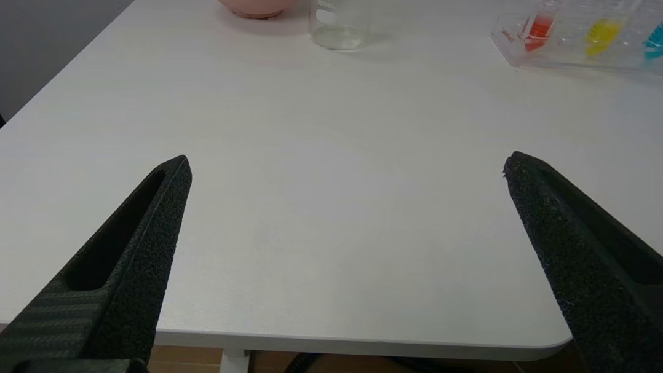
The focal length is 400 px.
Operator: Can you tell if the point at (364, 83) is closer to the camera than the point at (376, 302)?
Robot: nope
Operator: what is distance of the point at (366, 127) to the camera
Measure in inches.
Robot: approx. 14.0 inches
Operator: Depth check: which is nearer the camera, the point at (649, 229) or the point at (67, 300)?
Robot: the point at (67, 300)
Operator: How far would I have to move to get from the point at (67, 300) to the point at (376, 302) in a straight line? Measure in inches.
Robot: approx. 7.5 inches
